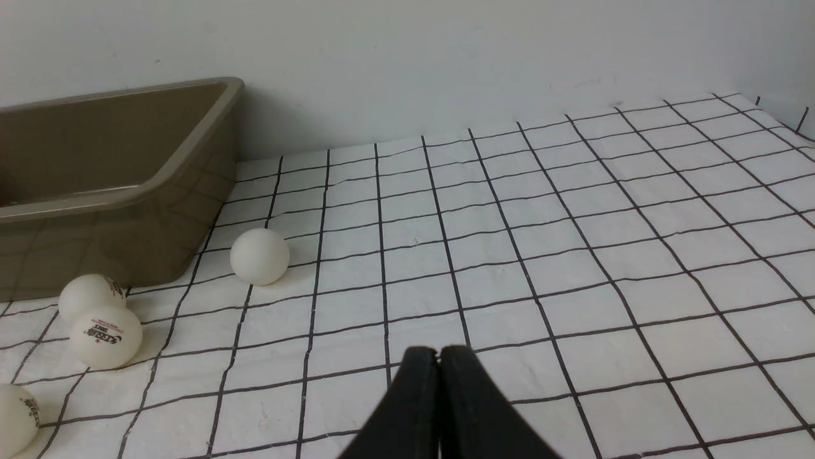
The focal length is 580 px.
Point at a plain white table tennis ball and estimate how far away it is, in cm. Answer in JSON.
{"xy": [258, 254], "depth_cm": 39.7}
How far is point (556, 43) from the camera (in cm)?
54.5
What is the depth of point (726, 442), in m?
0.266
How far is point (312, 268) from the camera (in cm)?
42.4
